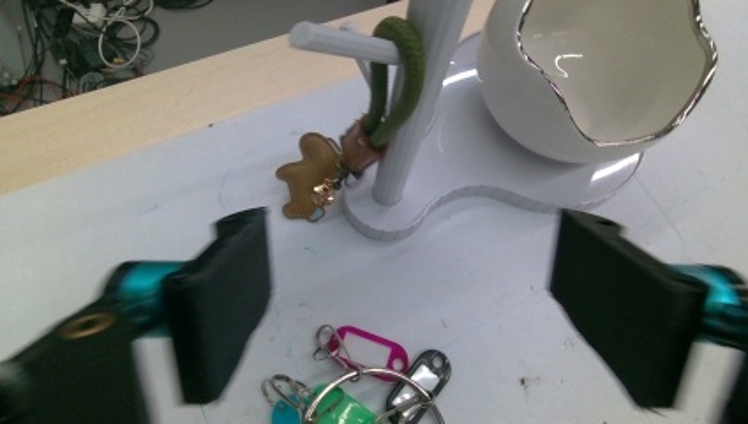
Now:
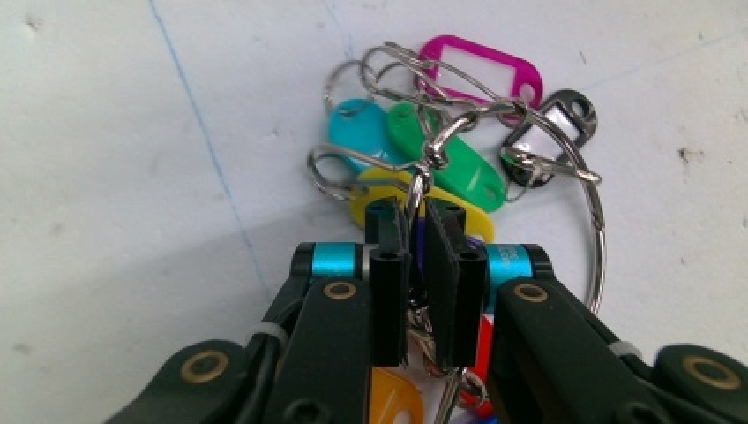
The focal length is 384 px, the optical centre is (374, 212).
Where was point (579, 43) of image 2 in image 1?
[440, 313]
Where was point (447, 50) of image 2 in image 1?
[348, 335]
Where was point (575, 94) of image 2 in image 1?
[436, 352]
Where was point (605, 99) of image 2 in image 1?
[461, 350]
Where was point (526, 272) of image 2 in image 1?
out of view
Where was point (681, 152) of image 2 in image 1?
[522, 381]
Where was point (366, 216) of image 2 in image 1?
out of view
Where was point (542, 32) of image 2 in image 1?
[413, 312]
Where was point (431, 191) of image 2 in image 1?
out of view
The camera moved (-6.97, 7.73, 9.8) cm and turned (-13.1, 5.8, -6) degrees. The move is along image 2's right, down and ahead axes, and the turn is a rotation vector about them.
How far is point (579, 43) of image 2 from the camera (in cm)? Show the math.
Match in image 1: (440, 313)
Lens distortion: small
Corrected for the turn = (440, 313) rotated by (13.1, -5.8, 6) degrees = (393, 226)
Shift in x = 393 − 579 = -186 px
Pixels from centre = 393 − 374 = 19 px
Depth = (focal length × move right − pixels from centre × move ahead) / shift = (384 × (-6.97) − 19 × 9.8) / (-186) = (-2676.48 − 186.2) / (-186) = -2862.68 / (-186) = 15.4 cm
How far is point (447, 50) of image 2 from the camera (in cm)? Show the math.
Match in image 1: (348, 335)
Lens distortion: small
Corrected for the turn = (348, 335) rotated by (13.1, -5.8, 6) degrees = (303, 239)
Shift in y = 239 − 50 = 189 px
Pixels from centre = 239 − 212 = 27 px
Depth = (focal length × move down − pixels from centre × move ahead) / shift = (384 × 7.73 − 27 × 9.8) / 189 = (2968.32 − 264.6) / 189 = 2703.72 / 189 = 14.3 cm
